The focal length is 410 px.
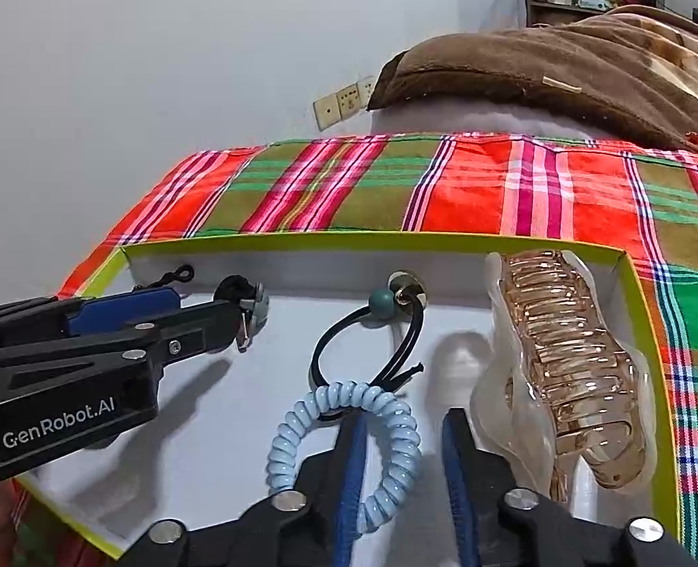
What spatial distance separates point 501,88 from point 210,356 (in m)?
0.344

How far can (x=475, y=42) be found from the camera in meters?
0.406

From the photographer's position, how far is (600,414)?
8.1cm

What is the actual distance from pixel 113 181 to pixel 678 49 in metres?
1.112

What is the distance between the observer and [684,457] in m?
0.099

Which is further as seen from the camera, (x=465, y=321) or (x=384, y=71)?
(x=384, y=71)

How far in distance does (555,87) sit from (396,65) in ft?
0.650

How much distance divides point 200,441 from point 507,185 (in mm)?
210

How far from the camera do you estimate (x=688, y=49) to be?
535mm

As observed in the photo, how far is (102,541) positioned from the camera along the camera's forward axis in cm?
11.0

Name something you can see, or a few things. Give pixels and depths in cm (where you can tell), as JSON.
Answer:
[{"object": "light blue coil tie", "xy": [335, 440]}, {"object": "teal bead", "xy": [382, 304], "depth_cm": 17.4}]

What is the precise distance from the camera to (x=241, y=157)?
1.172 ft

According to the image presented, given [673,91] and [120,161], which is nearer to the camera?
[673,91]

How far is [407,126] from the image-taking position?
0.414m

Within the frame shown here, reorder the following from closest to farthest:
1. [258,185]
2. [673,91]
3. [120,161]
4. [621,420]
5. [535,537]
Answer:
1. [535,537]
2. [621,420]
3. [258,185]
4. [673,91]
5. [120,161]

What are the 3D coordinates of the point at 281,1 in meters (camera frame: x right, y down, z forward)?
(-0.190, -0.707, 0.842)

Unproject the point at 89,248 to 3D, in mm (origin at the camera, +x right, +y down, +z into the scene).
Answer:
(-558, -85, 750)

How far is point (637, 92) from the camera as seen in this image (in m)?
0.339
